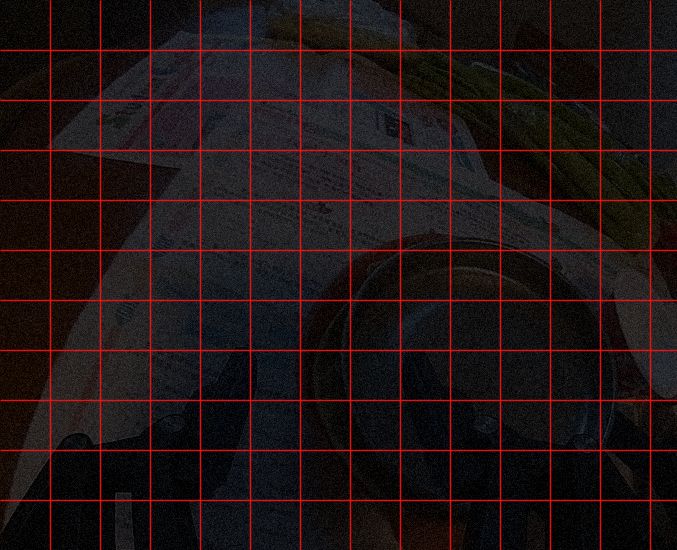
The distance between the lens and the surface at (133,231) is 172 mm.
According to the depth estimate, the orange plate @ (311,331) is 145 mm from the camera.
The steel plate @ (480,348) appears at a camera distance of 158 mm.
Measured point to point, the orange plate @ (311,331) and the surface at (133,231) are 118 mm apart.
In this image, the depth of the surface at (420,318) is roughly 162 mm.
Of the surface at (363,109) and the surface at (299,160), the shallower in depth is the surface at (299,160).
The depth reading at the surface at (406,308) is 161 mm.
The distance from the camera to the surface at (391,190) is 251 mm.
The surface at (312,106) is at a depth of 284 mm.
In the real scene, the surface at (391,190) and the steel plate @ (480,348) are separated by 138 mm, point to point.
